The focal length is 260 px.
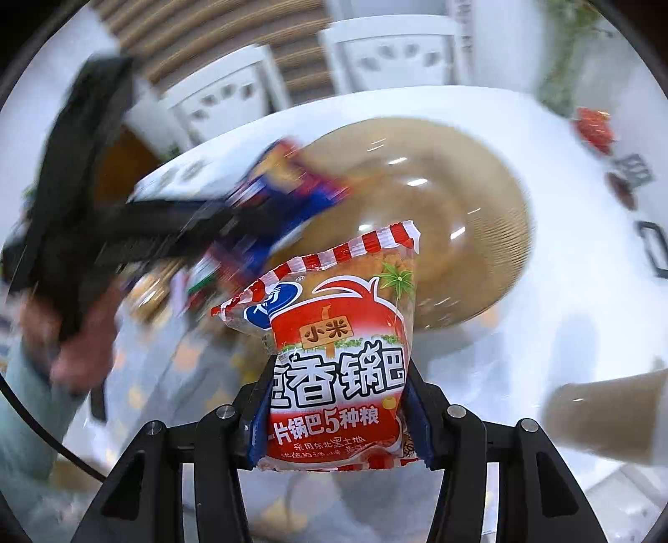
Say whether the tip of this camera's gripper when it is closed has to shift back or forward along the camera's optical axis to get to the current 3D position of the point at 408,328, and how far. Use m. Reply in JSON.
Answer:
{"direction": "back", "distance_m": 0.022}

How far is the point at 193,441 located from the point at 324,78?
2.562 feet

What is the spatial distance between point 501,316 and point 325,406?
0.725 ft

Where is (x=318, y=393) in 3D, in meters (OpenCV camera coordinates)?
(-0.006, 0.036, 0.091)

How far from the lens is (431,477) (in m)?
0.18

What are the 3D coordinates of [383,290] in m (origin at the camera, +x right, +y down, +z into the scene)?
(0.021, -0.002, 0.109)

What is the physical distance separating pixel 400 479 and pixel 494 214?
269 mm

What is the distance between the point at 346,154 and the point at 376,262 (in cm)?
24.0

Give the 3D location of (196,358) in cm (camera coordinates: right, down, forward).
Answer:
(-17.4, 8.0, 28.5)

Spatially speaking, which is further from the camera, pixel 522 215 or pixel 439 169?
pixel 439 169

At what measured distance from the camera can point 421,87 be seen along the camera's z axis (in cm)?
40.3

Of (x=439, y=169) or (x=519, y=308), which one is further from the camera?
(x=439, y=169)

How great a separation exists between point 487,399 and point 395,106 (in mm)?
499

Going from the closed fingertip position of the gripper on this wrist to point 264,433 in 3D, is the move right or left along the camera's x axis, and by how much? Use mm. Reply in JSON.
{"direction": "left", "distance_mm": 27}

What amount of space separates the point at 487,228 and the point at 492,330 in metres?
0.10

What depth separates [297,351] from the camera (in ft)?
0.33

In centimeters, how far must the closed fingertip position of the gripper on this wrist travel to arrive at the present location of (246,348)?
17.6

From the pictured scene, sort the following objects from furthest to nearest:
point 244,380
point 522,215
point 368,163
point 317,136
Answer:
point 317,136
point 368,163
point 244,380
point 522,215

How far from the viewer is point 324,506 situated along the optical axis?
7.60 inches

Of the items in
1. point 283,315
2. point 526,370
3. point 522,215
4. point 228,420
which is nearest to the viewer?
point 228,420

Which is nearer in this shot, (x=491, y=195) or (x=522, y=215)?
(x=522, y=215)

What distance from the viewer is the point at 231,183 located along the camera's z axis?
0.40m

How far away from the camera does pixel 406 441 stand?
0.09 m

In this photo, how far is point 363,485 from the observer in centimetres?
19.5

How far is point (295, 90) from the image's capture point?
54.1cm

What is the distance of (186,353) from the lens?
291mm

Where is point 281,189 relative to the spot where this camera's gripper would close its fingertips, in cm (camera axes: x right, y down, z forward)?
(-3.5, -10.3, 2.1)
